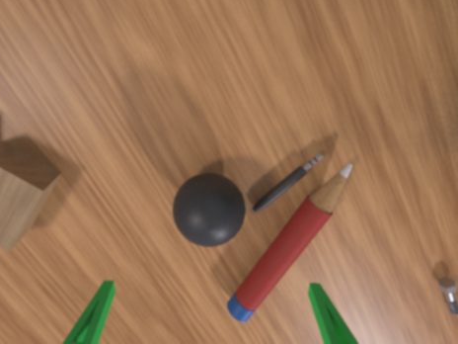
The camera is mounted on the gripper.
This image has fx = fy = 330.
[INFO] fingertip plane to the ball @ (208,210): 0.059 m.
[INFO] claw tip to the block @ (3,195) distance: 0.141 m.
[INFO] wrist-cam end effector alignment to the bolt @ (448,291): 0.164 m to the right and 0.089 m down.
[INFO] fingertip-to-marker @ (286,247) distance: 0.105 m.
